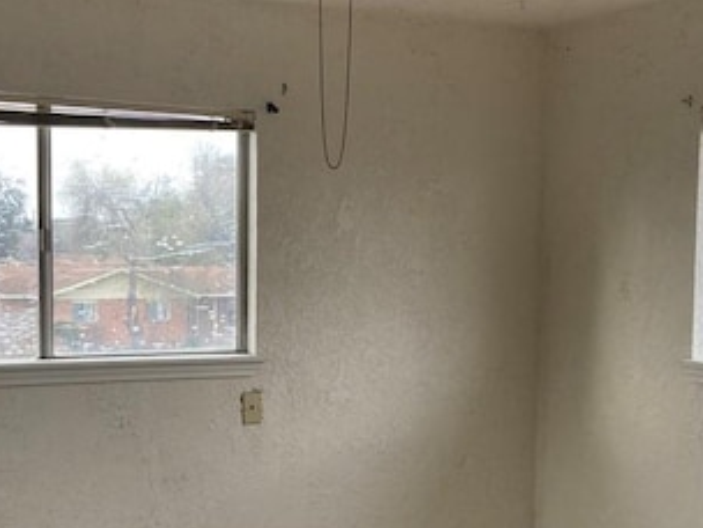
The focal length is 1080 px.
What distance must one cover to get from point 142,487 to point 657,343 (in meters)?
1.84

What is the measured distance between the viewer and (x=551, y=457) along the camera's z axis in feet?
14.1

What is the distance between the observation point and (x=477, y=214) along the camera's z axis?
4.24m

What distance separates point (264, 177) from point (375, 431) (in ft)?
3.37

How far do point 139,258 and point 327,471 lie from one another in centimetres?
103

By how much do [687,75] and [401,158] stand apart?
101cm

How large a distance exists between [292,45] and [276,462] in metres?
1.46

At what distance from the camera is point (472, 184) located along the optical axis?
423 centimetres

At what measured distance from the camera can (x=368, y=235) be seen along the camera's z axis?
401 cm

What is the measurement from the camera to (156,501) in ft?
11.7

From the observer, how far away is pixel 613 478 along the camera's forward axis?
4015 millimetres

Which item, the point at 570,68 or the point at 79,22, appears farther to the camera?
the point at 570,68

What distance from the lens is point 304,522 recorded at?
3855mm

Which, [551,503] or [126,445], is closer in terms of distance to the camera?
[126,445]

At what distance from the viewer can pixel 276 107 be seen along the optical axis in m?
3.81

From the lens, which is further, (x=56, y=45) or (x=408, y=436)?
(x=408, y=436)

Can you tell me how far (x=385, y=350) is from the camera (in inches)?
159

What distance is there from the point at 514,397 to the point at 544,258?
558 millimetres

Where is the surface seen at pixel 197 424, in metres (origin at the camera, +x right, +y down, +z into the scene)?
(-0.53, 0.55, 3.66)

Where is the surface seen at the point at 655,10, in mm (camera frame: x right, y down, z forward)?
(1028, -853, 3888)

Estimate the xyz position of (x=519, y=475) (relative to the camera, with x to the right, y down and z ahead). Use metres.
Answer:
(0.67, 0.85, 4.34)
